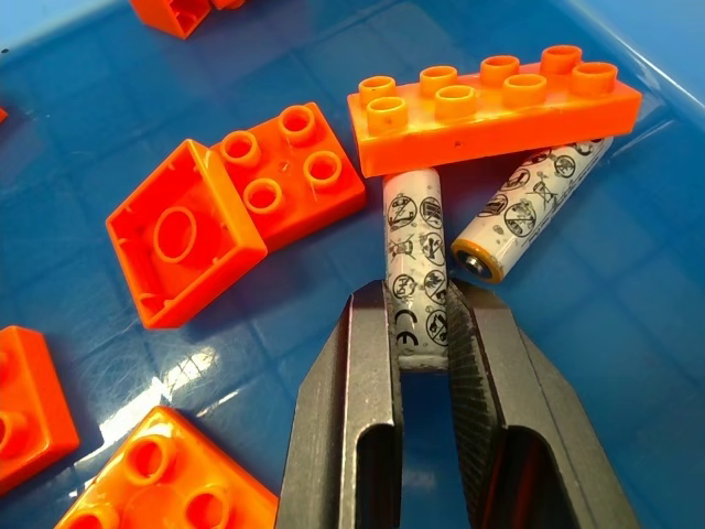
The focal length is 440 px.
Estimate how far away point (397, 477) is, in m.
0.063
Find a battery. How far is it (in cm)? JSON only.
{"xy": [524, 204], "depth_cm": 10.1}
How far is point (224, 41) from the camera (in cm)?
15.2
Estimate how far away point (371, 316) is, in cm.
8.0
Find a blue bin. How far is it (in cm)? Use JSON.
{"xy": [104, 93], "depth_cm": 14.9}
